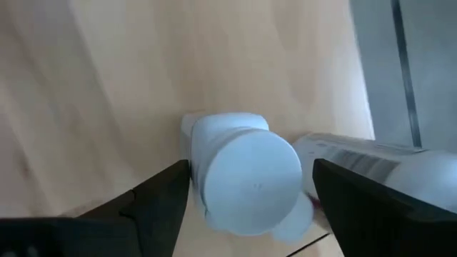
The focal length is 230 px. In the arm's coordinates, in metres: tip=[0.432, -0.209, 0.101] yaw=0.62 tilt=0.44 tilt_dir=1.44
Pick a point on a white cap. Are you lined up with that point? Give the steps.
White cap: pixel (245, 181)
Going straight down, the gripper lands at: (255, 168)
Offset right in the picture ~ -0.013 m
Offset up in the picture ~ 0.001 m
Picture right, in the arm's axes = (cos(yaw), sin(yaw)) = (cos(0.62), sin(0.62)) = (0.814, 0.581)
Picture up, in the arm's axes = (-sin(yaw), cos(yaw)) = (-0.581, 0.814)
Move = offset right * picture right + offset up * picture up = -0.013 * (0.814, 0.581) + 0.001 * (-0.581, 0.814) = (-0.011, -0.007) m
Goal = tip + move = (0.432, -0.209) + (-0.011, -0.007) = (0.421, -0.216) m
Length of the move = sqrt((-0.011)**2 + (-0.007)**2) = 0.013 m
Lined up (within 0.02 m)? 0.013 < 0.02, so yes
